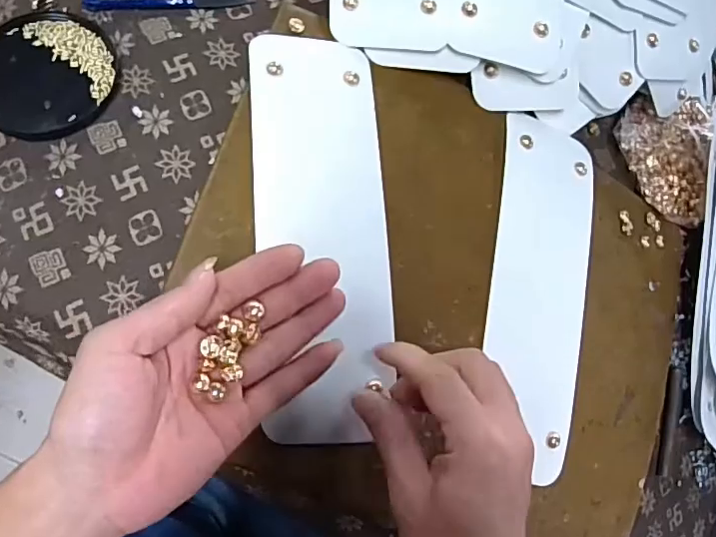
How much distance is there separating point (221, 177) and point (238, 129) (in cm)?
3.6

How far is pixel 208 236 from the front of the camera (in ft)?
1.181

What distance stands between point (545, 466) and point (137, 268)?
30.3cm

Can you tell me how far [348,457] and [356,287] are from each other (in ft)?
0.342

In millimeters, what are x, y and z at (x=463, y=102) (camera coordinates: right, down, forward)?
(84, -125, 451)

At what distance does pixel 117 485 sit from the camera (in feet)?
0.797

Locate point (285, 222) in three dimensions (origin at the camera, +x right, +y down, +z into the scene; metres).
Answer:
(-0.045, -0.029, 0.378)

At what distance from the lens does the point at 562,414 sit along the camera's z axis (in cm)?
41.7

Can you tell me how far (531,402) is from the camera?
1.340ft

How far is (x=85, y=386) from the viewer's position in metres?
0.242

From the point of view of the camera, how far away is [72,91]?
35.5 cm

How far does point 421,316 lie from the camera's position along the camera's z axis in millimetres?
401

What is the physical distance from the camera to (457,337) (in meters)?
0.403

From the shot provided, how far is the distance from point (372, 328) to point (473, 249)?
0.098 metres

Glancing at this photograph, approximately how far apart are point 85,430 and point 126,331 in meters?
0.048

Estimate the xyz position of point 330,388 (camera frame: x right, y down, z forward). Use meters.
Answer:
(-0.015, 0.070, 0.357)

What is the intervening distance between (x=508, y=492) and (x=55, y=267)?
0.924 ft

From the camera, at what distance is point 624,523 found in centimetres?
42.3
